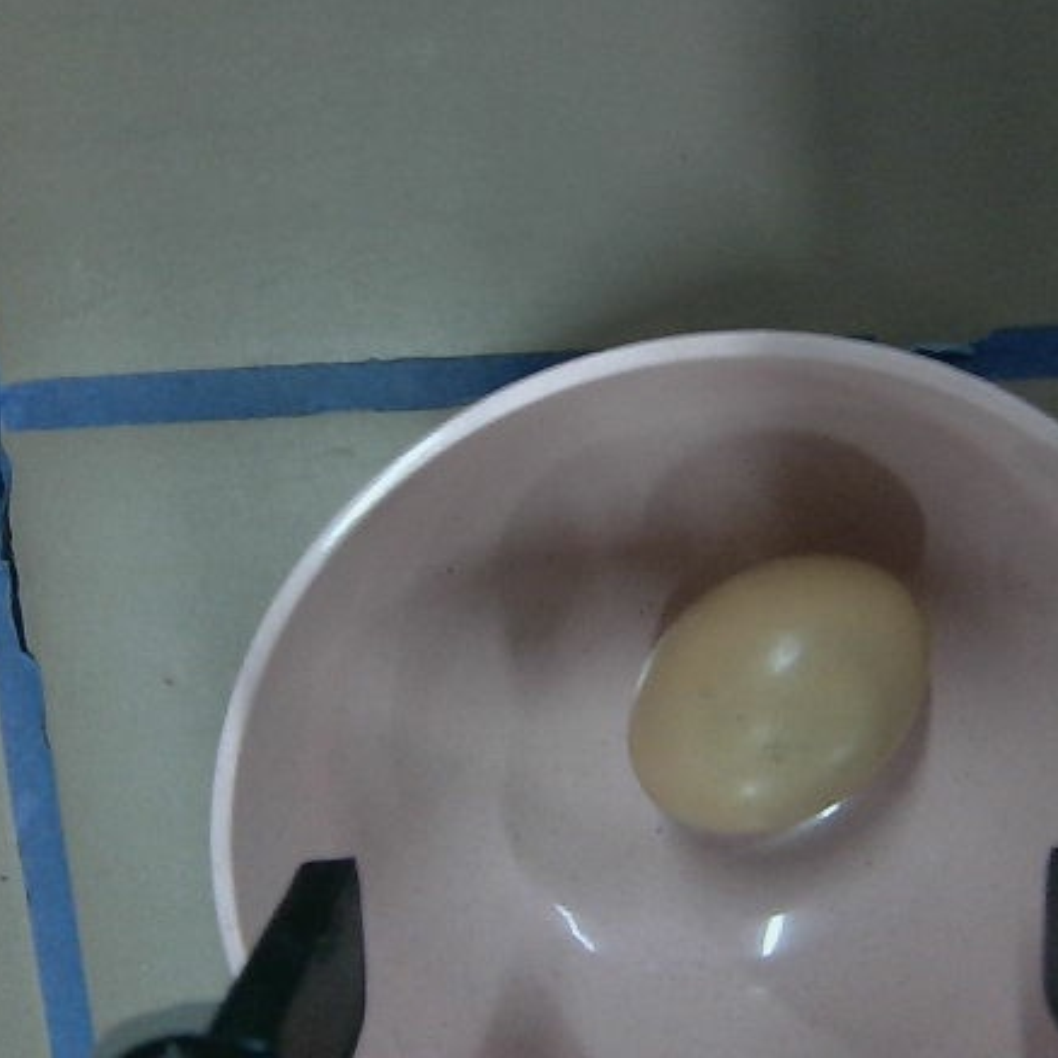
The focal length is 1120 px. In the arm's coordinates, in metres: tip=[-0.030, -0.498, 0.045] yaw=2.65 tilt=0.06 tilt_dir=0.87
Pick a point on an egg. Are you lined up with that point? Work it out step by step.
Egg: at (750, 733)
Going straight down, the gripper lands at: (684, 799)
Gap right in the image ≈ 0.010 m
Gap up in the image ≈ 0.012 m
Image right, in the arm's axes = (cos(yaw), sin(yaw)) = (cos(2.65), sin(2.65)) = (-0.882, 0.472)
Image up, in the arm's axes = (-sin(yaw), cos(yaw)) = (-0.472, -0.882)
Move = gap right × image right + gap up × image up = 0.010 × (-0.882, 0.472) + 0.012 × (-0.472, -0.882) = (-0.014, -0.006) m
New position = tip + move = (-0.030, -0.498) + (-0.014, -0.006) = (-0.044, -0.504) m
Length of the move = √((-0.014)² + (-0.006)²) = 0.015 m
Lined up (within 0.02 m)? 0.015 < 0.02, so yes
